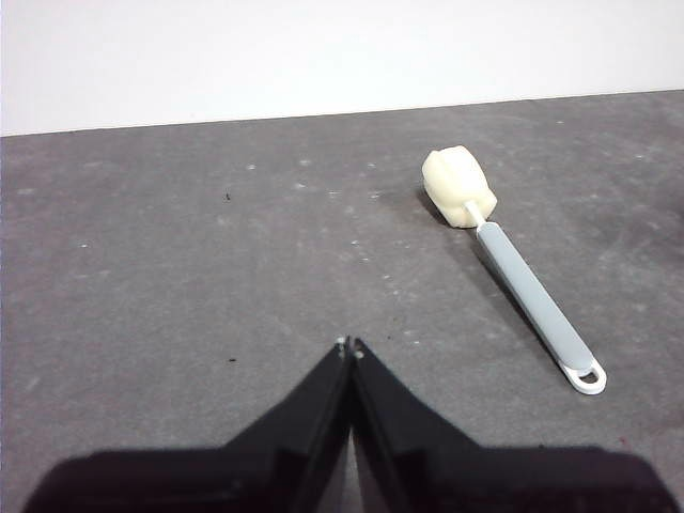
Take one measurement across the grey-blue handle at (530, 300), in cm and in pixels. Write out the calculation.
Real size ≈ 1.9 cm
Opposite edges: (522, 307), (545, 290)
Size in pixels = √((545 − 522)² + (307 − 290)²) = 29 px
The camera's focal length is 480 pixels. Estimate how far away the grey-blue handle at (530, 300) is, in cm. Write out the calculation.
Distance = focal length × real size / size in pixels = 480 × 1.9 / 29 = 31.4 cm
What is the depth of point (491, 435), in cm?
25.6
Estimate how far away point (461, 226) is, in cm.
44.6
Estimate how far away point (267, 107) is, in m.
0.751
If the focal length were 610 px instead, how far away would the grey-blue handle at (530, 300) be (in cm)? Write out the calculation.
Distance = focal length × real size / size in pixels = 610 × 1.9 / 29 = 40.0 cm
